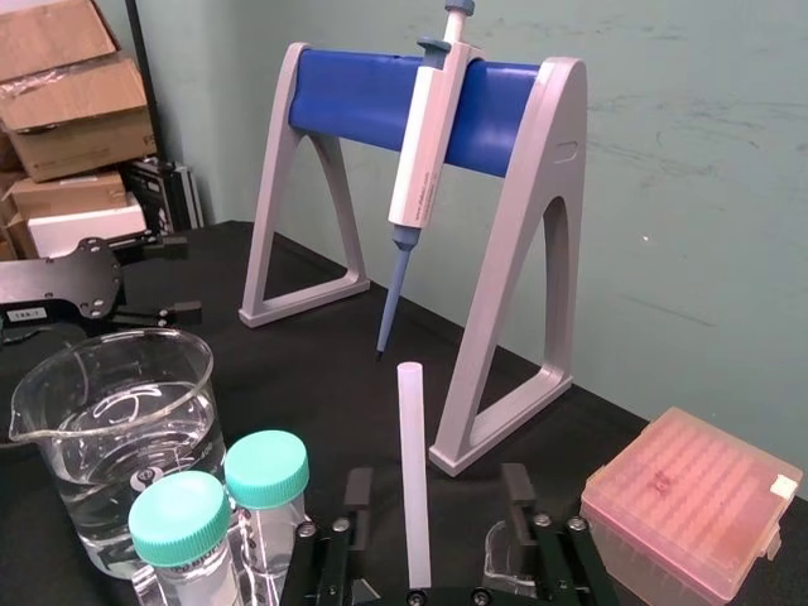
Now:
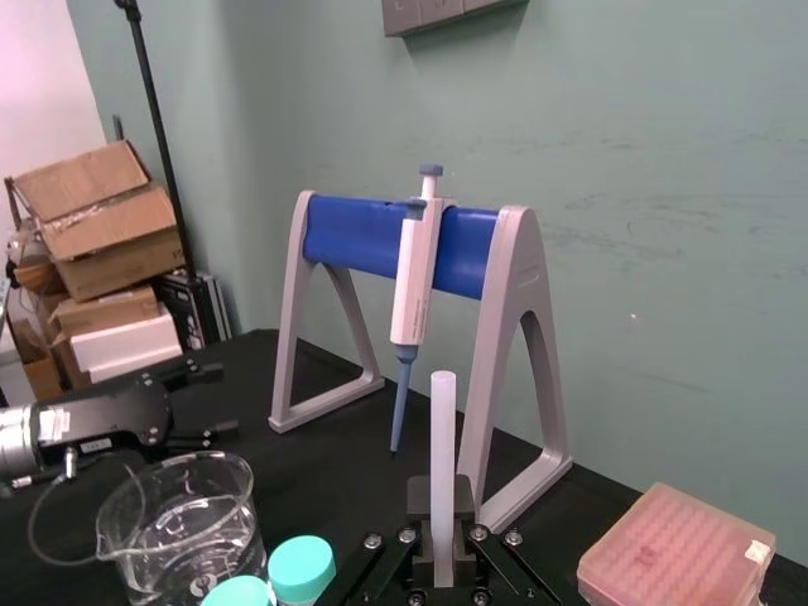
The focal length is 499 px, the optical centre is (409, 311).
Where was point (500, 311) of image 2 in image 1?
[529, 189]
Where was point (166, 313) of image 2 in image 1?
[134, 204]
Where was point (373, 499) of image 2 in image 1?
[351, 403]
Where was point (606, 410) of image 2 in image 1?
[599, 338]
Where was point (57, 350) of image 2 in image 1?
[14, 232]
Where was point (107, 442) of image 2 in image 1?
[41, 312]
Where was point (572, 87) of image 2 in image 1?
out of view
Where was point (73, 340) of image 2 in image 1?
[31, 222]
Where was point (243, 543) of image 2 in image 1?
[198, 436]
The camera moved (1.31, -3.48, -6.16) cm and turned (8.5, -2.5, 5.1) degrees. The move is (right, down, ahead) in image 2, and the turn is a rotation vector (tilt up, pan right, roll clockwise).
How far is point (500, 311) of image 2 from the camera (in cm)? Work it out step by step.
In image 1: (529, 189)
Lens distortion: small
With the camera's turn undone = (529, 189) rotated by (-8.5, 2.5, -5.1) degrees = (541, 253)
Disparity in y = 253 - 311 = -58 px
Pixels from centre = 253 - 311 = -58 px
Depth = (focal length * move down - pixels from centre * move ahead) / disparity = (499 * (-3.48) - (-58) * (-6.16)) / (-58) = (-1736.52 - 357.28) / (-58) = -2093.8 / (-58) = 36.1 cm
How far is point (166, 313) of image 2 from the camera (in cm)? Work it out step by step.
In image 1: (134, 204)
Lens distortion: small
With the camera's turn undone = (134, 204) rotated by (-8.5, 2.5, -5.1) degrees = (161, 304)
Disparity in y = 304 - 313 = -9 px, too small to triangulate
Depth by eye: about 173.8 cm
